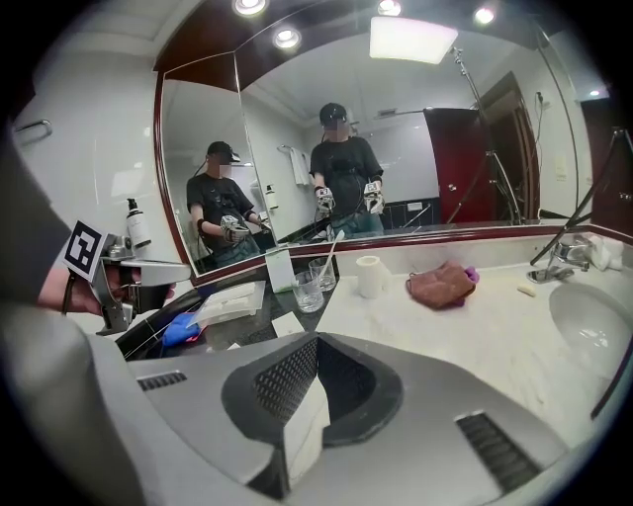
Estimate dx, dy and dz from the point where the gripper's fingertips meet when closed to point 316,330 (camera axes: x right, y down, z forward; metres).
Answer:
(0.003, 0.122, 0.221)

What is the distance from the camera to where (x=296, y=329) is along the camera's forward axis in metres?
0.329

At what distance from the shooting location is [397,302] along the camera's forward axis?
1.140ft

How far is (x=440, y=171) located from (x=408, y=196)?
928mm

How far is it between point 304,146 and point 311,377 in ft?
6.601

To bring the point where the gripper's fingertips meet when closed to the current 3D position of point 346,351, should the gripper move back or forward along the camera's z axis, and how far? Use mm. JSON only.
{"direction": "back", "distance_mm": 28}

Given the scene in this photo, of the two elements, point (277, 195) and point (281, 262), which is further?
point (277, 195)

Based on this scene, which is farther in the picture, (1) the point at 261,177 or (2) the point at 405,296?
(1) the point at 261,177

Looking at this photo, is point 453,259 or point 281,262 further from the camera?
point 281,262

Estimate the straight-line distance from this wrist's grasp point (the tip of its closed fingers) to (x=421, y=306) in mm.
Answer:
334

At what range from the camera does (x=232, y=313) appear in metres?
0.411

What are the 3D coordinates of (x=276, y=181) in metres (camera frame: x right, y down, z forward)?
(-0.327, -0.583, 1.066)

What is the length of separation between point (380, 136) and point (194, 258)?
263.3 cm

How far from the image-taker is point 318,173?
3.254 ft

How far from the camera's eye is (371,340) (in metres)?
0.268

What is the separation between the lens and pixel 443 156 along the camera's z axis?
108.9 centimetres

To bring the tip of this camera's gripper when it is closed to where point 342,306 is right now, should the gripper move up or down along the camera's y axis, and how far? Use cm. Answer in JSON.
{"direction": "down", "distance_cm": 8.5}

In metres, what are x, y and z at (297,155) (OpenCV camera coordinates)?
(-0.208, -0.984, 1.289)

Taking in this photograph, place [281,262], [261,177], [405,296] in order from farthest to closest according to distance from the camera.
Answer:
1. [261,177]
2. [281,262]
3. [405,296]

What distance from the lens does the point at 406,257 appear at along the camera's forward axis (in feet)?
1.394

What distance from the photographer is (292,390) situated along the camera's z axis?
7.1cm

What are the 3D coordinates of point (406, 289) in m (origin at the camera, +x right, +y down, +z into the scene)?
(0.253, 0.095, 0.385)

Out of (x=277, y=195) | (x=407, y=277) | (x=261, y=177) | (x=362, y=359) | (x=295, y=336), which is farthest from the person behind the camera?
(x=277, y=195)

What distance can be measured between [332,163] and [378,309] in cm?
98.0

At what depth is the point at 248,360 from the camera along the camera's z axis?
61 mm

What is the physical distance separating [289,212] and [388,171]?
1.815 m

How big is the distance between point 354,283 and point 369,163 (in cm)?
89.5
